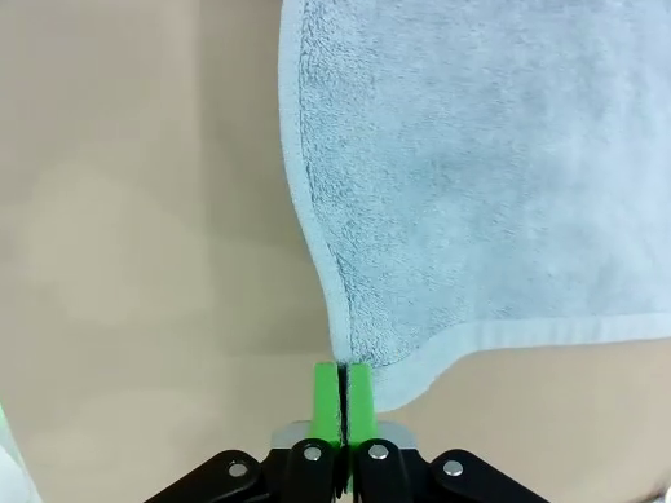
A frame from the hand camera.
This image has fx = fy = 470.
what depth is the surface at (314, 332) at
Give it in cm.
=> 22 cm.
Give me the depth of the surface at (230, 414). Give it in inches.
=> 9 in.
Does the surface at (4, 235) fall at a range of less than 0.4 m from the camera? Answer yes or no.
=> Yes.
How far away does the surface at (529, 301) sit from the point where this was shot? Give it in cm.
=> 22 cm.
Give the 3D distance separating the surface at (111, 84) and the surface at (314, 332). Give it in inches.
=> 6 in.
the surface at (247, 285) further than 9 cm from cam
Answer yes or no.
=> Yes.
